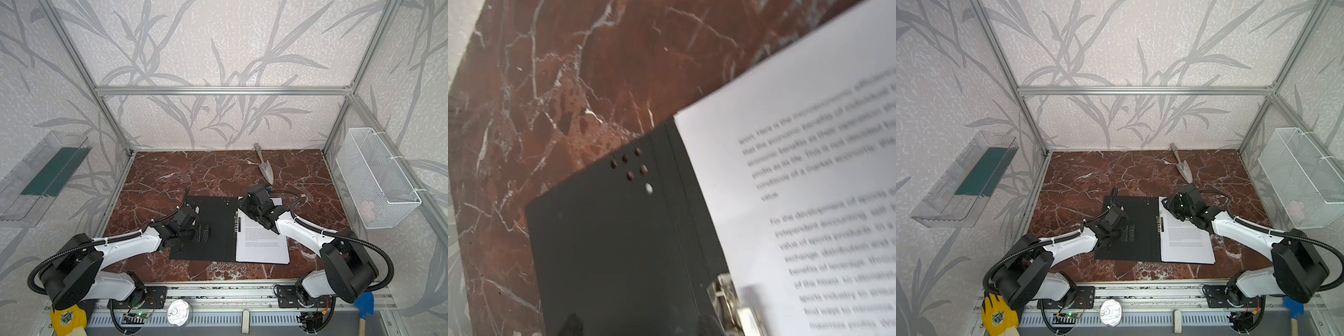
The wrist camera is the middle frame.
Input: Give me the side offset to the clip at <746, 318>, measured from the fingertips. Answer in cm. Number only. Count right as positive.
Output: 6.5
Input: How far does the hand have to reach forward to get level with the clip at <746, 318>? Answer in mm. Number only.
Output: 48
